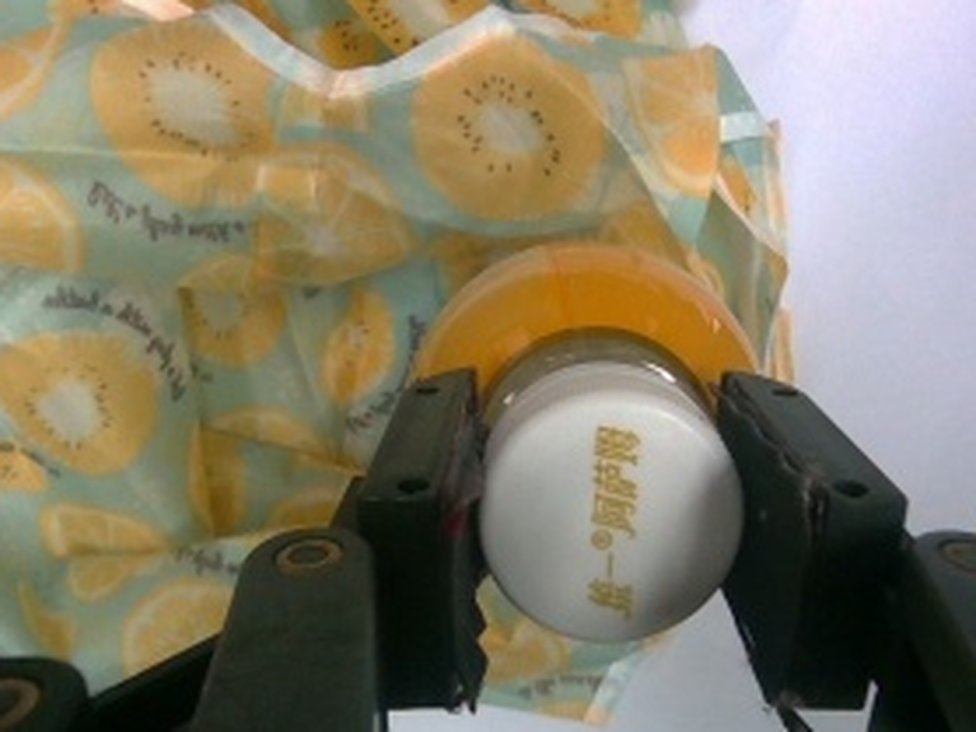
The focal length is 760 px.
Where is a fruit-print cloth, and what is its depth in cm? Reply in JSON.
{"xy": [145, 236], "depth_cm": 19.7}
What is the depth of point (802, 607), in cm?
7.7
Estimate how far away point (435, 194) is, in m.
0.196
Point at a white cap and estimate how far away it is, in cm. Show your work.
Pixel: (613, 506)
Edge pixels: (612, 366), (612, 639)
Apparent size = 639 - 366 = 273 px
Physical size: about 3.3 cm
Distance = focal length * physical size / apparent size = 760 * 3.3 / 273 = 9.2 cm
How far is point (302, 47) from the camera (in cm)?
19.1
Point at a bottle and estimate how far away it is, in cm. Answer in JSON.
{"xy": [596, 341], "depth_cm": 11.4}
